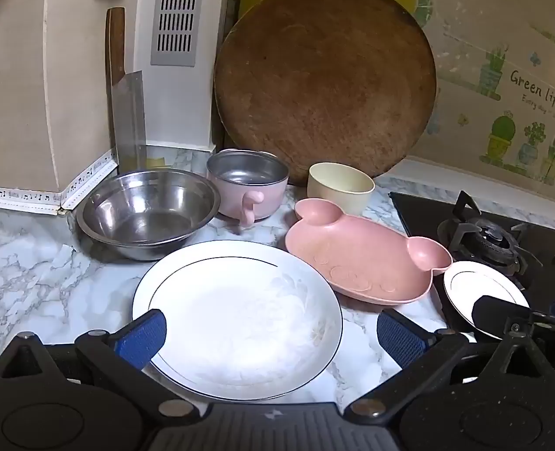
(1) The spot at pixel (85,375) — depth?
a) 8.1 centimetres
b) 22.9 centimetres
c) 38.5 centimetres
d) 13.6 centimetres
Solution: a
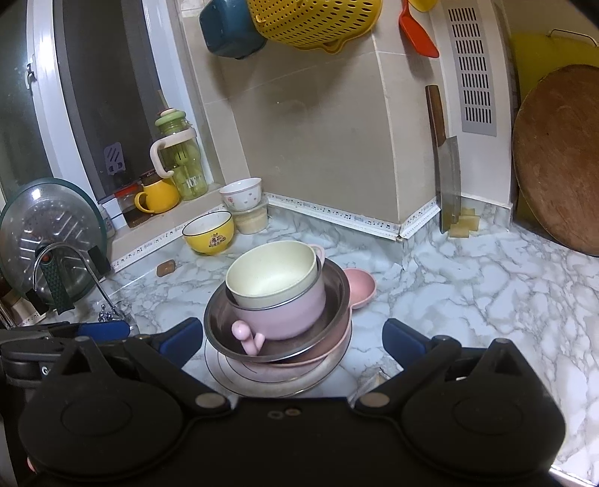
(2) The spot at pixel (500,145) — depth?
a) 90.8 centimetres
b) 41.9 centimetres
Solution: b
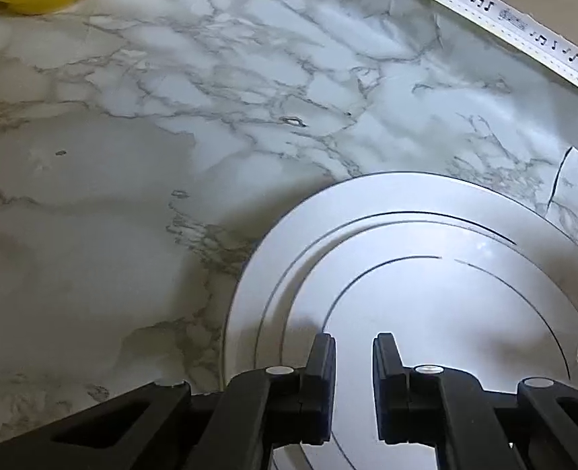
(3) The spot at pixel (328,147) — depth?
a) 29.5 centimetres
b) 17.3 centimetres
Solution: a
